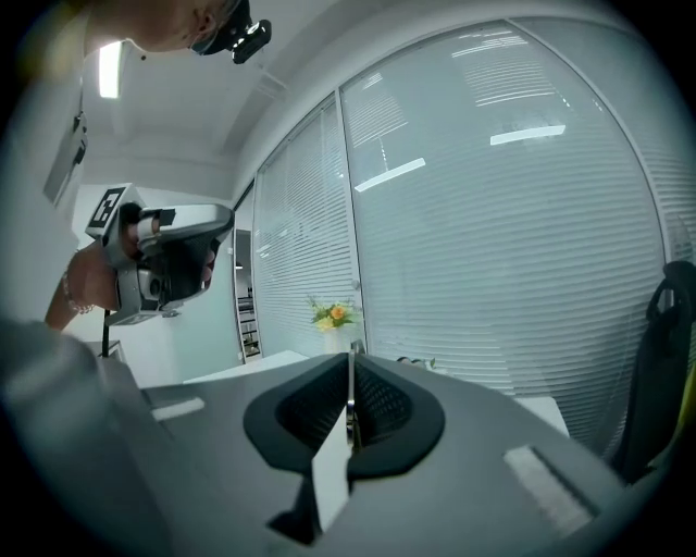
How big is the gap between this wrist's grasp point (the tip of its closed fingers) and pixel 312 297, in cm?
72.6

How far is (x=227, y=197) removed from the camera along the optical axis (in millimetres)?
1865

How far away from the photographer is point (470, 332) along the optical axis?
398mm

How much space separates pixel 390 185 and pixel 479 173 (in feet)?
0.966

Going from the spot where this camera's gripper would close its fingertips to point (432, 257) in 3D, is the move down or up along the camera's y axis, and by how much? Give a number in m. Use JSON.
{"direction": "up", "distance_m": 0.102}

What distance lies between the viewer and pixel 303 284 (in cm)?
85.7

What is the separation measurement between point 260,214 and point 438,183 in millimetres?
1339

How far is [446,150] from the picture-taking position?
1.352 ft

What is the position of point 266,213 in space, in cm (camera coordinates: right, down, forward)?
(-65.1, -47.4, 118.2)

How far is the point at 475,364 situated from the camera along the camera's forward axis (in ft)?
1.242

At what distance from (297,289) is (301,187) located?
608mm

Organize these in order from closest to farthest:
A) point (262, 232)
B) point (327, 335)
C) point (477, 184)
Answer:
1. point (477, 184)
2. point (327, 335)
3. point (262, 232)

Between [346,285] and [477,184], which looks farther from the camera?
[346,285]

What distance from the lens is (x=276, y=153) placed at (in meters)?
1.178

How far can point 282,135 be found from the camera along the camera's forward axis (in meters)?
1.055

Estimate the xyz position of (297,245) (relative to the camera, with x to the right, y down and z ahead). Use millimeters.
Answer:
(-294, -161, 903)

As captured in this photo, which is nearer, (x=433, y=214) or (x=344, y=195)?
(x=433, y=214)

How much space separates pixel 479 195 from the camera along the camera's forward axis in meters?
0.368

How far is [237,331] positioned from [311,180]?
79.53 inches

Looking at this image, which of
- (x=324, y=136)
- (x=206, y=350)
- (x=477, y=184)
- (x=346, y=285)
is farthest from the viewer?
(x=206, y=350)

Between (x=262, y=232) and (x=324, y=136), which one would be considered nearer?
(x=324, y=136)

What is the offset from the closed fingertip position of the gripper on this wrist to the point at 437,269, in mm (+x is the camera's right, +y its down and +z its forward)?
(272, -66, 351)

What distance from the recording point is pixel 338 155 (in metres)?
0.711

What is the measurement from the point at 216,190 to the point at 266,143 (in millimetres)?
1111

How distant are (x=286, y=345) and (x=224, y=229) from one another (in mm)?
993

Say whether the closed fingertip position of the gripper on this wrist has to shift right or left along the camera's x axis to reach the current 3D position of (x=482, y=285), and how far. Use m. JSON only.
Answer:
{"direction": "right", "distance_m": 0.370}

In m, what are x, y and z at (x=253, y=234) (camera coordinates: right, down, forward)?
(-0.853, -0.351, 1.334)
